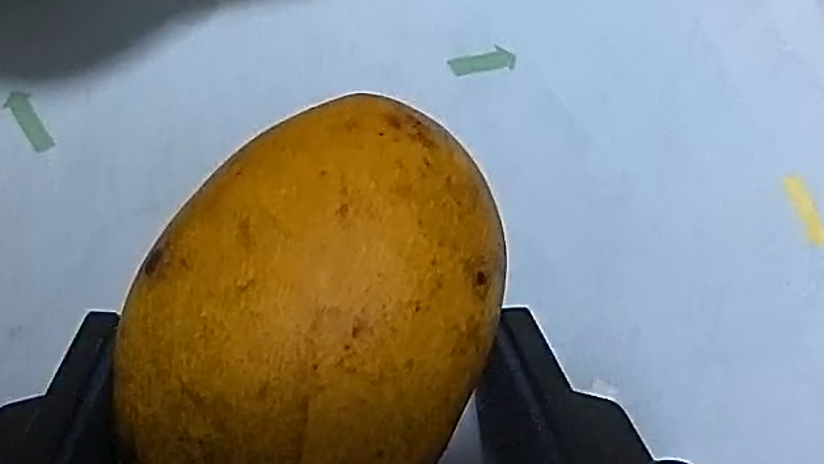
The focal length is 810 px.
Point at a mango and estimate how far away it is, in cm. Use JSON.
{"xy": [311, 316], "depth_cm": 9.5}
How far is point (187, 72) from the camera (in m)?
0.16
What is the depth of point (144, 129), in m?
0.15
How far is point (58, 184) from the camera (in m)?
0.14
